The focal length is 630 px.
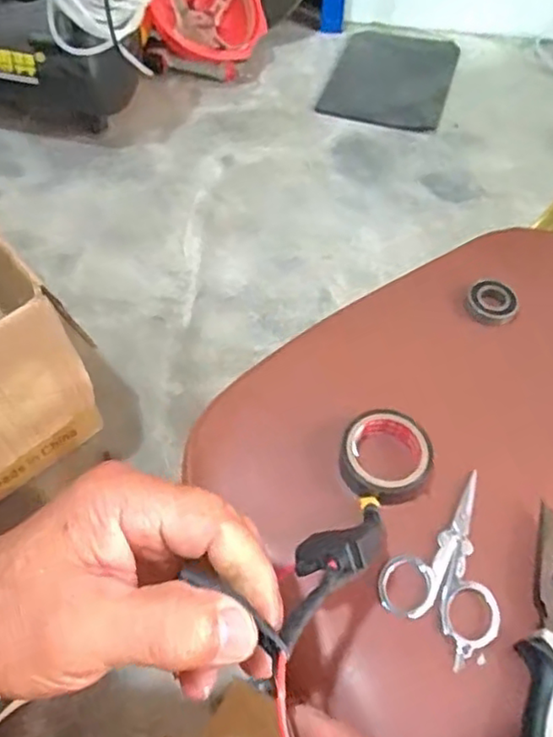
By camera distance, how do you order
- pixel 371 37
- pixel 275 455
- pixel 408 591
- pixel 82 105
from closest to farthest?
pixel 408 591
pixel 275 455
pixel 82 105
pixel 371 37

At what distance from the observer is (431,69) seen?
127.4cm

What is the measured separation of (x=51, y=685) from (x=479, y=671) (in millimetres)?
199

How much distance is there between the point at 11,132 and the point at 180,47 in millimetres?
366

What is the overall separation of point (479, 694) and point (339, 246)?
2.841ft

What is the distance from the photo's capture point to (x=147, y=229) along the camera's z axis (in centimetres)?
105.0

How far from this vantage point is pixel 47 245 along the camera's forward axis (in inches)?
40.97

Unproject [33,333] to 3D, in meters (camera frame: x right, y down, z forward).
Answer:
(-0.243, -0.036, 0.631)

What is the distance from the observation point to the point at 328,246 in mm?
1084

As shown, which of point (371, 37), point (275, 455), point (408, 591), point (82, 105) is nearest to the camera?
point (408, 591)

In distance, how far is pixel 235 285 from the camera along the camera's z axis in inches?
40.81

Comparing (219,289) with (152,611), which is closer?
(152,611)

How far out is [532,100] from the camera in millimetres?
1366

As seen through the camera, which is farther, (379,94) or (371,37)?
(371,37)

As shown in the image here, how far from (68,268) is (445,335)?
0.770 m

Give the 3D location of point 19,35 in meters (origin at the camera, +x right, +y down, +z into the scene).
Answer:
(-0.408, -0.529, 0.984)

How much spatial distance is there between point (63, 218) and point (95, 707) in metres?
0.743

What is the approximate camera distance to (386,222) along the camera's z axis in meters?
1.106

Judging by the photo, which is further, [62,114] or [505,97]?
[505,97]

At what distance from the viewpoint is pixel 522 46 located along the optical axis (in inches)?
52.99

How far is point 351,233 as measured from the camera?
1094mm

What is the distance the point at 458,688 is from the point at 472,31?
4.744 ft

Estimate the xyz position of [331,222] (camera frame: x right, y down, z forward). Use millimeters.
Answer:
(96, -255, 1094)
